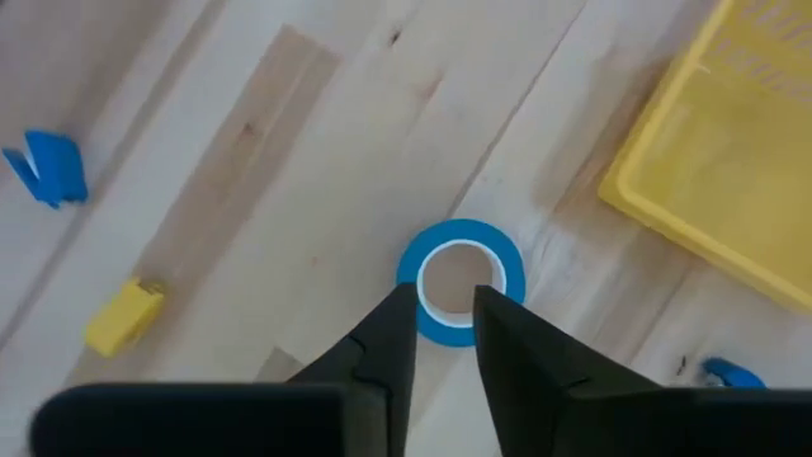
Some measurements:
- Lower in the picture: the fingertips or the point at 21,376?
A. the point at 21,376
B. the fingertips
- A. the point at 21,376
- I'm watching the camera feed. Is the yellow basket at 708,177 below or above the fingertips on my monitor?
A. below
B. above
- B. above
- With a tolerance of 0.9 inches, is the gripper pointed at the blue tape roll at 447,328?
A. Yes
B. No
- B. No
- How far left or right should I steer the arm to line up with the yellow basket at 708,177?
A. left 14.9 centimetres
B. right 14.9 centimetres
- B. right 14.9 centimetres
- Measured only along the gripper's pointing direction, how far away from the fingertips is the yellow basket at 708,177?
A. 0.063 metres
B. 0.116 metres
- B. 0.116 metres
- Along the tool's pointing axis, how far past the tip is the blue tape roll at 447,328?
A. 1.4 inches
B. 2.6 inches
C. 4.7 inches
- B. 2.6 inches
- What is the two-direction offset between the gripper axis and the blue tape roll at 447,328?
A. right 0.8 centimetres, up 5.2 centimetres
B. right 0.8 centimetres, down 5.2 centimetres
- B. right 0.8 centimetres, down 5.2 centimetres
